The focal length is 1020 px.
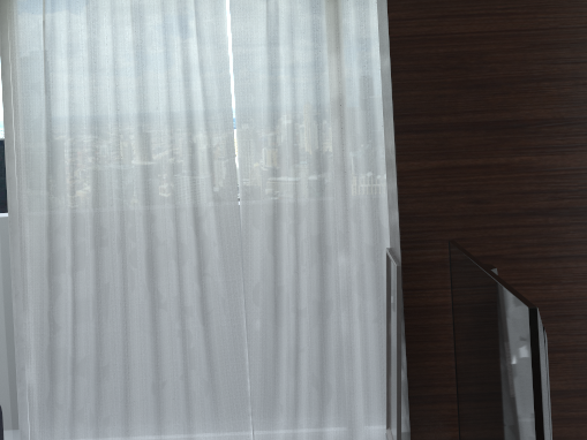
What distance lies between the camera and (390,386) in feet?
12.7

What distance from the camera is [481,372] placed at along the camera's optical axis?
2.79 metres

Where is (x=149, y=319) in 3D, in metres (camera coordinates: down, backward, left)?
(0.49, -5.14, 0.72)

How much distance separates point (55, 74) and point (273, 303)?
1.57m

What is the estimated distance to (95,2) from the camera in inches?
196

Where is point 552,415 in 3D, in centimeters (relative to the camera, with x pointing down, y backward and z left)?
(64, -344, -85)

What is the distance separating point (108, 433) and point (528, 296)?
2.61 meters

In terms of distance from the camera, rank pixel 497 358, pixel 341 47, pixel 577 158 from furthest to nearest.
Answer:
1. pixel 341 47
2. pixel 577 158
3. pixel 497 358

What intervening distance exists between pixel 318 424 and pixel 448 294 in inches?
76.6

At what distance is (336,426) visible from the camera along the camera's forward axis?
17.1 ft

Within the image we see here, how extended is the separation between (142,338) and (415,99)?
2.39 meters

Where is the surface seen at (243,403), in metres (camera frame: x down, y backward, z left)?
(0.91, -5.18, 0.25)

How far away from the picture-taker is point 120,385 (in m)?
5.19

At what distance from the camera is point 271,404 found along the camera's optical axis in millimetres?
5157

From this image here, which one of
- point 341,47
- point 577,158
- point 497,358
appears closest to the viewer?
point 497,358

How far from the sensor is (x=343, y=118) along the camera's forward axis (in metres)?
5.03

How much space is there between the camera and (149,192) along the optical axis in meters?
5.05

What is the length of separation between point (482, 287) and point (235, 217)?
2.55 metres

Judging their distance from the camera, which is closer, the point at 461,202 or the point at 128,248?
the point at 461,202

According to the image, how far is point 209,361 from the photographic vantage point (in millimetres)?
5125

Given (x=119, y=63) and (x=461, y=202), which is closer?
(x=461, y=202)

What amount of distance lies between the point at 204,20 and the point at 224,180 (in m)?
0.81

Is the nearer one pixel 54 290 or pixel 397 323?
pixel 397 323
